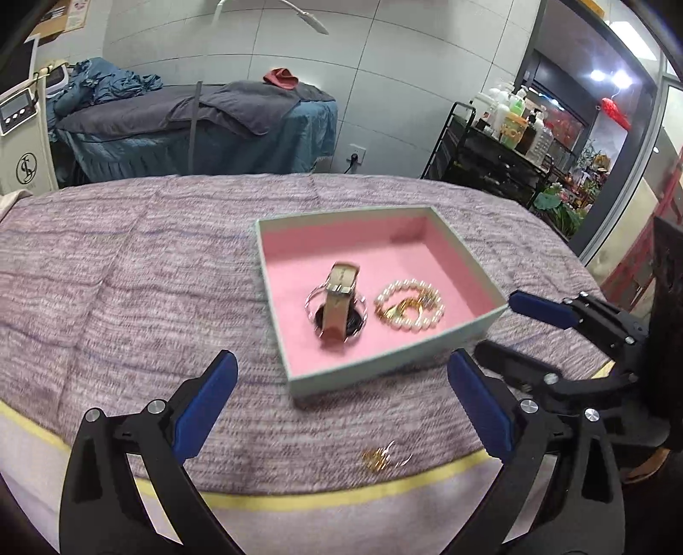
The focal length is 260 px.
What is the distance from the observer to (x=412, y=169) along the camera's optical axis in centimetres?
127.1

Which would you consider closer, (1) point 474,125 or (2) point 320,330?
(2) point 320,330

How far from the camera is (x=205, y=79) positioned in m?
1.08

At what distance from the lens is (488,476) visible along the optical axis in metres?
0.14

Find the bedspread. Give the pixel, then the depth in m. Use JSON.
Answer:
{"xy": [128, 277], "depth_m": 0.194}

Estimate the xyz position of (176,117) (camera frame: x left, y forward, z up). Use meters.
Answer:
(0.505, 0.582, 0.487)

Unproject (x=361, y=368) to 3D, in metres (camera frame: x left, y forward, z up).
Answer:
(-0.013, 0.162, -0.060)

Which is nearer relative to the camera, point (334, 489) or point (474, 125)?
point (334, 489)

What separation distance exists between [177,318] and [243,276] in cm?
7.6

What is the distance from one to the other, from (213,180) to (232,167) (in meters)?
0.44

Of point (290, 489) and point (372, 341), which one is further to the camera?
point (372, 341)

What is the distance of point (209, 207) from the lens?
0.30 meters

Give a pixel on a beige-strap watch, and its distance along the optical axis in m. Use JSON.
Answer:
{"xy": [339, 299], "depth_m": 0.176}

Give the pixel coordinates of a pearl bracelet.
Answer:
(410,305)

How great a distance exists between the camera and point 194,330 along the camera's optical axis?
18.5 centimetres

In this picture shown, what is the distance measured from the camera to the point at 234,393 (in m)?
0.16

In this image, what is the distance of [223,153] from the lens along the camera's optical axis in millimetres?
669

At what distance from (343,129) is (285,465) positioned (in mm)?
1389

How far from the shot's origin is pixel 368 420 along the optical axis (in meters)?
0.17

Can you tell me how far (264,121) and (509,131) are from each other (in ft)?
2.52
